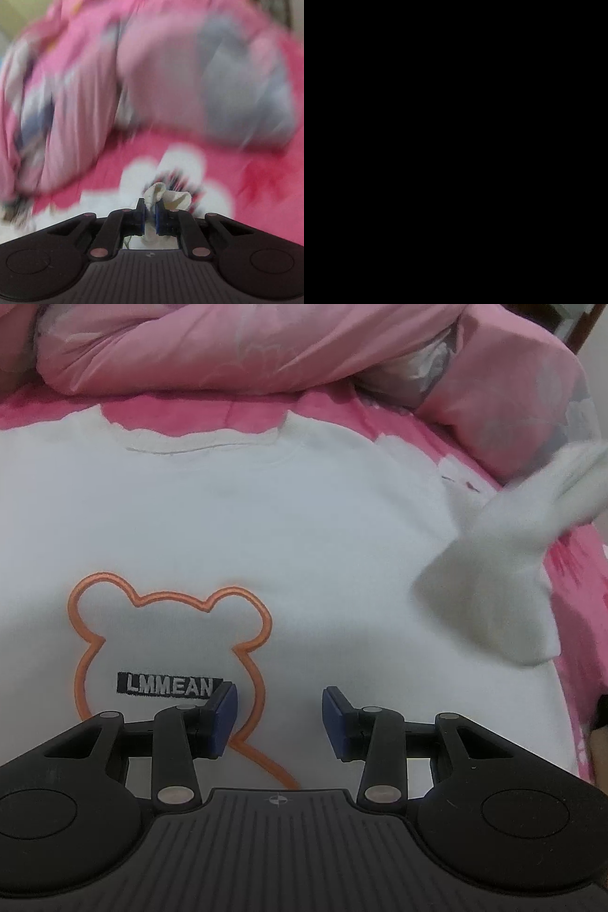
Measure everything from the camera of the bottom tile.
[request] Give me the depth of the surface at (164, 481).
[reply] 20.6 centimeters
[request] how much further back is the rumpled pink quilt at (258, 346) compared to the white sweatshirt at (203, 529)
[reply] 6.4 centimeters
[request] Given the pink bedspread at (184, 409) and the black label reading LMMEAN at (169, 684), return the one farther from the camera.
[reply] the pink bedspread
